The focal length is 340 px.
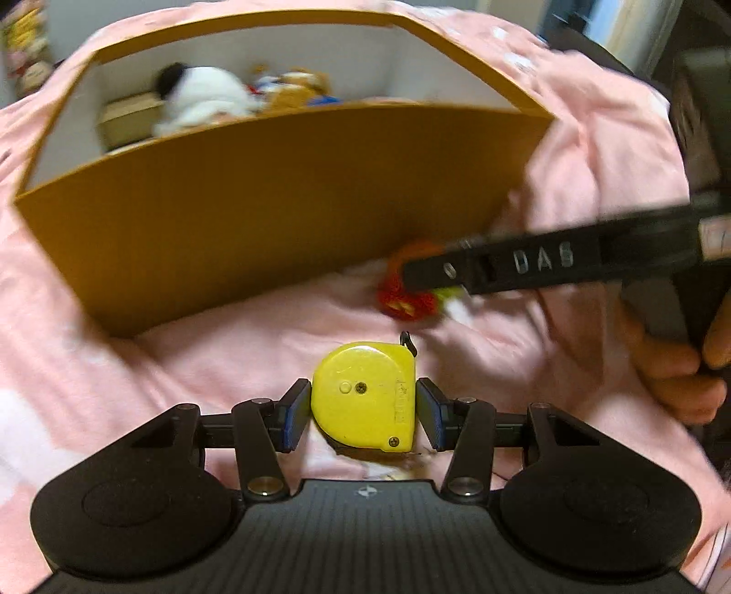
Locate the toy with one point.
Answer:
(405, 299)

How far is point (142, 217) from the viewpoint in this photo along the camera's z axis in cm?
11.9

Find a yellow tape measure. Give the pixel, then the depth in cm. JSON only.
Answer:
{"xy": [365, 395], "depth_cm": 14.3}

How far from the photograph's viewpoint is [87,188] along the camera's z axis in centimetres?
9.2

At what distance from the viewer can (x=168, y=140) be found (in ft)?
0.325

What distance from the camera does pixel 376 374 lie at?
0.144 meters

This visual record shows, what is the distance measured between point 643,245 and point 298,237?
160 mm

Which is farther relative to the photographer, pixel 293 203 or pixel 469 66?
pixel 469 66

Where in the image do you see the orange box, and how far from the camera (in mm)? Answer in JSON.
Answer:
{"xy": [256, 201], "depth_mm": 145}

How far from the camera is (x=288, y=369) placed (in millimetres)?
171

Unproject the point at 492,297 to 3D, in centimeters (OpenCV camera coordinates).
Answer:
(9.0, -0.5, 23.3)

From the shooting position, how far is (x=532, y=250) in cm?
10.4

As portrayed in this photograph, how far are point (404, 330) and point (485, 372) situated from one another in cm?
5.7

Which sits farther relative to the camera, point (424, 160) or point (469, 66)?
point (469, 66)

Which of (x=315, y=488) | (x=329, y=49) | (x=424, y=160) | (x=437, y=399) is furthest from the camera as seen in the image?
(x=329, y=49)

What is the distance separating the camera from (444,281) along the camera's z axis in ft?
0.461

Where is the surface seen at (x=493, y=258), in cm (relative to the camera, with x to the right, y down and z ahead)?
(4.6, -1.7, 11.7)

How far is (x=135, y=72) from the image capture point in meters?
0.193

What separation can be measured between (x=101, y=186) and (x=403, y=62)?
316 mm

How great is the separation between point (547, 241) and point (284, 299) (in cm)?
14.5
